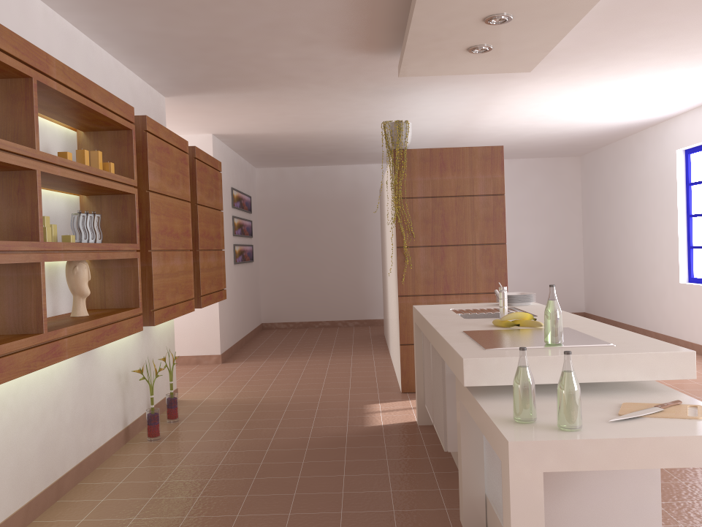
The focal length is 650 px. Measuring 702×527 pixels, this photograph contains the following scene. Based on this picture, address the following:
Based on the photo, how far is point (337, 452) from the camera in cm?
383

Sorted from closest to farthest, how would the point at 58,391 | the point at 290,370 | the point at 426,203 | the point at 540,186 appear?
the point at 58,391 → the point at 426,203 → the point at 290,370 → the point at 540,186

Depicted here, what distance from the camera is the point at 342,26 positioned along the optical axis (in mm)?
3775

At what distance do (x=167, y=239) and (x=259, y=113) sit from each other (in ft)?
7.98

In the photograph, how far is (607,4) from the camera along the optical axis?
11.7 ft

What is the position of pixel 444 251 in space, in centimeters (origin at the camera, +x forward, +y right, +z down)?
(530, 77, -10)

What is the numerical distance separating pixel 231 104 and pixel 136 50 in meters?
1.61

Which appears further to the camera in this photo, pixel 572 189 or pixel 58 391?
pixel 572 189

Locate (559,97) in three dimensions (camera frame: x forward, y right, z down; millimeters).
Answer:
(5823, 1875, -1494)

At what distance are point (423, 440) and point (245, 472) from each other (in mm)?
1130

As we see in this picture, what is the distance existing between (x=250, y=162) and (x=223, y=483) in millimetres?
6562

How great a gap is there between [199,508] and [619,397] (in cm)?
196

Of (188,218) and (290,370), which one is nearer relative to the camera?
(188,218)

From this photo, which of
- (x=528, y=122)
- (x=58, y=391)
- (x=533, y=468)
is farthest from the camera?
(x=528, y=122)

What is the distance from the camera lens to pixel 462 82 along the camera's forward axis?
5.18 meters

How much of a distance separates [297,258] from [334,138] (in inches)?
114

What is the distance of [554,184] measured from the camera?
9.97 m

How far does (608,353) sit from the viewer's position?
230 cm

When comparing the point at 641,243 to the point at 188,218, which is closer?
the point at 188,218

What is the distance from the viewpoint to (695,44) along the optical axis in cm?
437

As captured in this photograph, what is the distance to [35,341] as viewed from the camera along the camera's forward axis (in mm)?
2344

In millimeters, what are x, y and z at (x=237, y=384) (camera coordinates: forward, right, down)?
(5946, -1044, 1105)

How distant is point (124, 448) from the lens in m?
4.08
